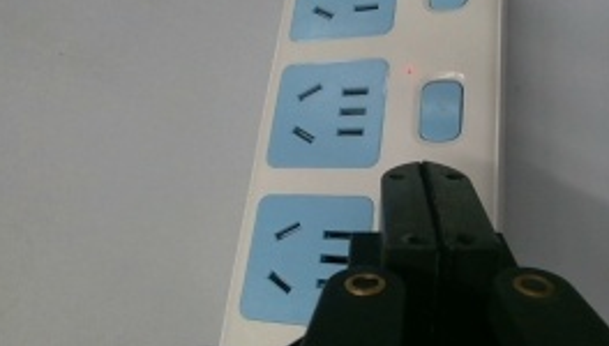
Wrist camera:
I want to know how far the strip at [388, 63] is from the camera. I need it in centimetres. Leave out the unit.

14.2

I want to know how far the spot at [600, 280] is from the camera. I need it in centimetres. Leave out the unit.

12.9

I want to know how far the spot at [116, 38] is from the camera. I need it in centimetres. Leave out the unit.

23.7

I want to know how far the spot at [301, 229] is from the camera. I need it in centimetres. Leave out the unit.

13.6

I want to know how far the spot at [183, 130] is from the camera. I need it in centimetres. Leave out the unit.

20.2

